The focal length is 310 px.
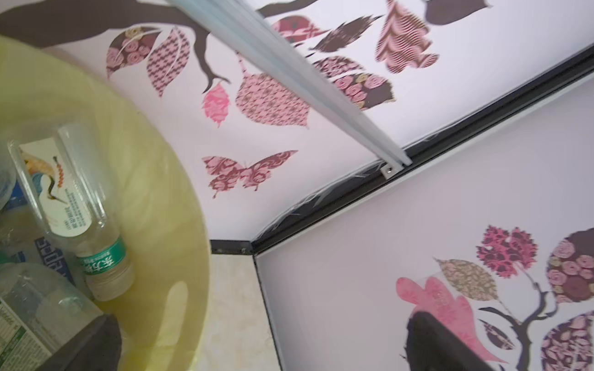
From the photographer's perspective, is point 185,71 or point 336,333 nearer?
point 185,71

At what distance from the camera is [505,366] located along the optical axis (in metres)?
0.575

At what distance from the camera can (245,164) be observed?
1.788 feet

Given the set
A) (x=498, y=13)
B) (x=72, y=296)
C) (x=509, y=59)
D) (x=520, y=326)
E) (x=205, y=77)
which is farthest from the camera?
(x=520, y=326)

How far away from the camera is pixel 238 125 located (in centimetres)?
43.4

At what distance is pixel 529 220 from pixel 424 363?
2.001ft

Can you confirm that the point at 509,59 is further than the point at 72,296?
Yes

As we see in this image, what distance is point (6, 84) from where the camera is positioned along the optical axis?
207 mm

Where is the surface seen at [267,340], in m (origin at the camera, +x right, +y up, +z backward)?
(-0.072, -0.318, -0.709)

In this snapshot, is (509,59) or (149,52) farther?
(509,59)

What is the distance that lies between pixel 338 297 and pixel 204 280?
535 millimetres

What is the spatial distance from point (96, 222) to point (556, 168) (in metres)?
0.694

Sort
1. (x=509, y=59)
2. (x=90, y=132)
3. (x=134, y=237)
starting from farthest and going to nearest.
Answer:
1. (x=509, y=59)
2. (x=134, y=237)
3. (x=90, y=132)

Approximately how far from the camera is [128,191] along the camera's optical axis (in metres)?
0.300

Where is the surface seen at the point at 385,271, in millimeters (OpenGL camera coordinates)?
(181, -164, -691)

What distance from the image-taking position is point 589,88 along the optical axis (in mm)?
570

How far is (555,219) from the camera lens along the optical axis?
0.570 m

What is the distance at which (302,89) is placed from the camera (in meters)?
0.334

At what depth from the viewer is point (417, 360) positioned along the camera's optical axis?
9.6cm

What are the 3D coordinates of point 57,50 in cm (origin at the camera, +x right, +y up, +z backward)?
(-21.7, 11.4, -24.3)

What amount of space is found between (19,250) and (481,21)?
1.837 feet

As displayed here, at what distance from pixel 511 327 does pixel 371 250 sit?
0.250m

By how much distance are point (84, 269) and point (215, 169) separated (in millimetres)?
282
